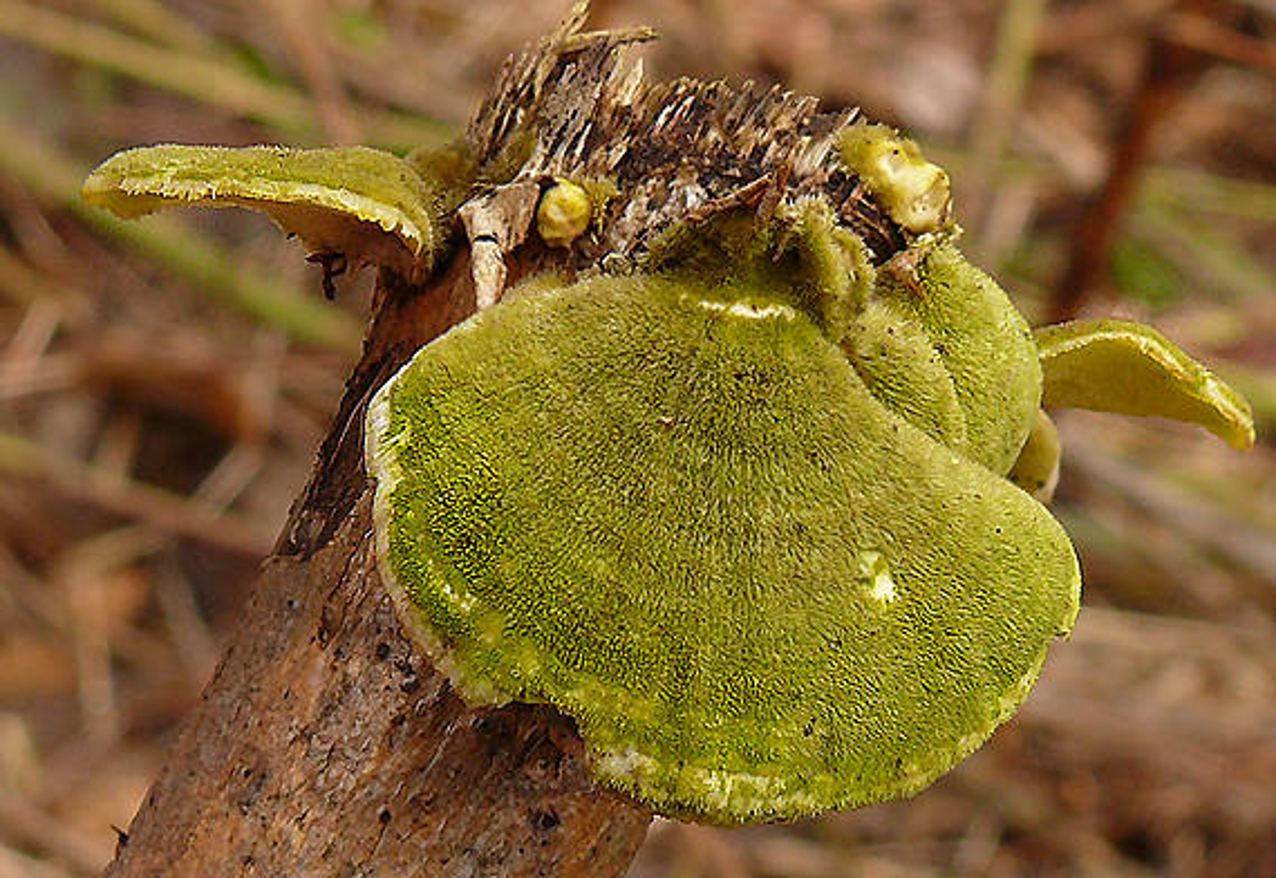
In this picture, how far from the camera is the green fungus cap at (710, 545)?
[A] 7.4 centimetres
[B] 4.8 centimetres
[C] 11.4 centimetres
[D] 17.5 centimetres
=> D
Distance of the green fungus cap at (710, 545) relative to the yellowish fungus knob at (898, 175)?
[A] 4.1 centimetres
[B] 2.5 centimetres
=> A
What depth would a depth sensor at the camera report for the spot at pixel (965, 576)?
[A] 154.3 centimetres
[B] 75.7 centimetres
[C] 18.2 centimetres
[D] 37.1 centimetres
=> C
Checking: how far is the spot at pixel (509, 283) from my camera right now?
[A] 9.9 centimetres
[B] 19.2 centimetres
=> B
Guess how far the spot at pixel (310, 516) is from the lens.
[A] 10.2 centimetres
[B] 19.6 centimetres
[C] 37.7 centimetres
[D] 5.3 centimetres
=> B
